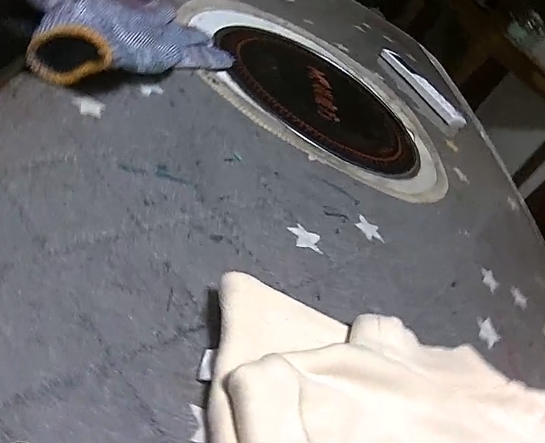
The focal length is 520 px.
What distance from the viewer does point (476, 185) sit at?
1.942 feet

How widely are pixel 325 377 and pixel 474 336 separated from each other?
186 mm

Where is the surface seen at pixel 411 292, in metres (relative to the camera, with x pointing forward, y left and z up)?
(0.343, -0.095, -0.046)

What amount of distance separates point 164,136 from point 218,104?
3.06 inches

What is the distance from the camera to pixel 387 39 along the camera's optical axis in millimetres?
903

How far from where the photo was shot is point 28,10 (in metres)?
0.336

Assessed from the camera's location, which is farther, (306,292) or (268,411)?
(306,292)

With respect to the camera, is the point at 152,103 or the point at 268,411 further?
the point at 152,103

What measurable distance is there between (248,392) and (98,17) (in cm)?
26.8

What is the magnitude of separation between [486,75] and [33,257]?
3.433 m

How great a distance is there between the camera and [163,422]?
0.603 ft

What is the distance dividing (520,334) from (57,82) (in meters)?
0.402

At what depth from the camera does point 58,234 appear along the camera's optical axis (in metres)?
0.221

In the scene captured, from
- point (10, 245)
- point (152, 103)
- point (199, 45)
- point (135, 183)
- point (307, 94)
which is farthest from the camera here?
point (307, 94)

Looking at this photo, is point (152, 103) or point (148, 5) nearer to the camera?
point (152, 103)

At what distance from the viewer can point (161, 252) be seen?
9.67 inches

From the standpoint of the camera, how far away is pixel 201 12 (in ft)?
1.726

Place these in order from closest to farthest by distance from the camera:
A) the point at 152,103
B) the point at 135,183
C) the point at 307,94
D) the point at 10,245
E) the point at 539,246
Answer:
the point at 10,245, the point at 135,183, the point at 152,103, the point at 307,94, the point at 539,246

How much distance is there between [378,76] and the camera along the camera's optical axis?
680 mm

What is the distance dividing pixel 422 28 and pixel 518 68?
6.552ft

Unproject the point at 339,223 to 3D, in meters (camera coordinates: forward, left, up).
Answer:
(0.351, -0.045, -0.001)

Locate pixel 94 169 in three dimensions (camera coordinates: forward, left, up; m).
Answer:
(0.263, 0.092, 0.029)

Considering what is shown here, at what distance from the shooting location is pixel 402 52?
896 mm
